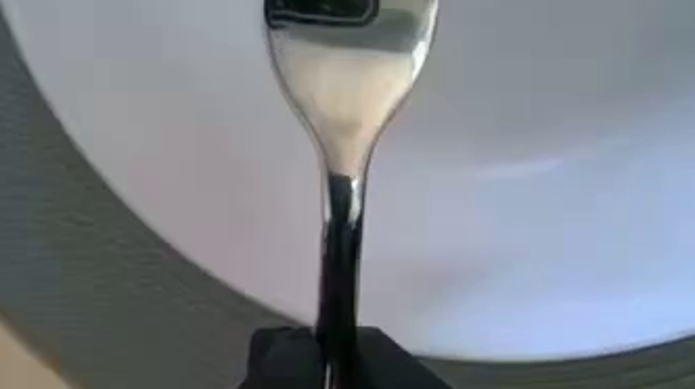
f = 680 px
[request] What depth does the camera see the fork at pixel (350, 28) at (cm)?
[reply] 9.3 cm
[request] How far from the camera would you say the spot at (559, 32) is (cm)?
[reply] 15.6 cm
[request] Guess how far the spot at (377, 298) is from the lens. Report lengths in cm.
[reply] 18.2 cm
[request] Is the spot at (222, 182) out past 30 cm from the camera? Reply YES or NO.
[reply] NO
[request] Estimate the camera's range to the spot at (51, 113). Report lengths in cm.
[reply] 18.4 cm
